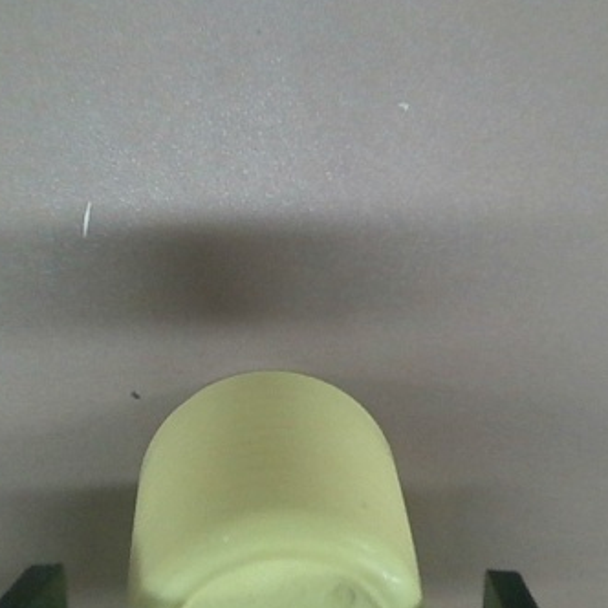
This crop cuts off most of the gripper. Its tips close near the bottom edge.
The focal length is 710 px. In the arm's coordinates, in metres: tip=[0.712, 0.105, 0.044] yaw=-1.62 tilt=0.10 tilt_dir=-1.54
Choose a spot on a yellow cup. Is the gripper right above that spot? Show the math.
Yellow cup: at (281, 594)
Going straight down, the gripper lands at: (282, 586)
Offset right in the image ≈ -0.002 m
Offset up in the image ≈ 0.018 m
Image right, in the arm's axes = (cos(yaw), sin(yaw)) = (cos(-1.62), sin(-1.62)) = (-0.049, -0.999)
Image up, in the arm's axes = (-sin(yaw), cos(yaw)) = (0.999, -0.049)
Move = offset right · image right + offset up · image up = -0.002 · (-0.049, -0.999) + 0.018 · (0.999, -0.049) = (0.018, 0.001) m
New position = tip + move = (0.712, 0.105) + (0.018, 0.001) = (0.730, 0.106) m
Distance to move = √(0.018² + 0.001²) = 0.018 m
Lined up (within 0.02 m)? 0.018 < 0.02, so yes
